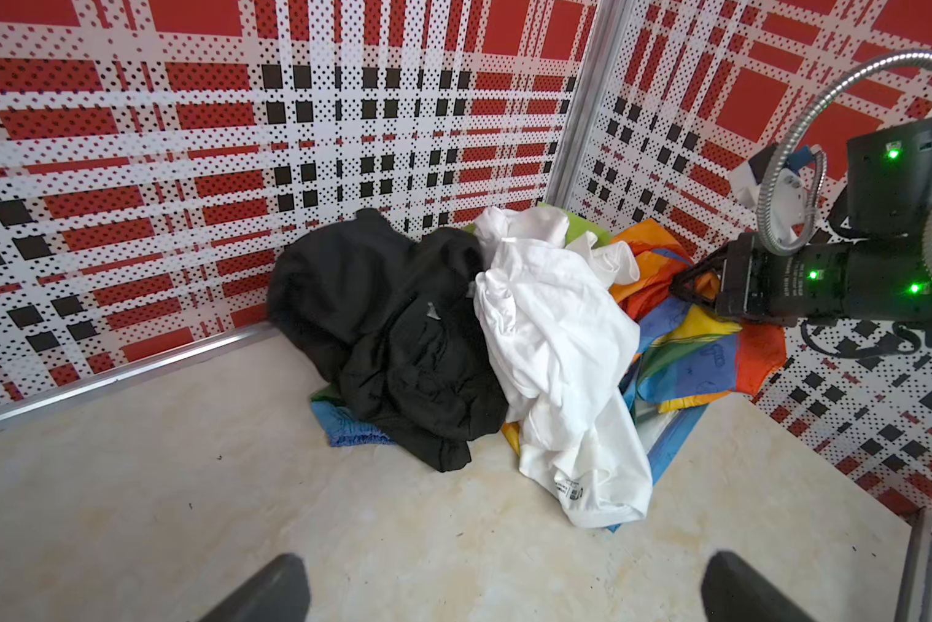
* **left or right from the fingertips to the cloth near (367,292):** Left
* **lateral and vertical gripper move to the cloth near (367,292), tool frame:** Left by 13.6 cm / down by 6.3 cm
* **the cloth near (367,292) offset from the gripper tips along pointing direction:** 34.5 cm
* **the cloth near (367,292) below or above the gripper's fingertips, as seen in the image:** Above
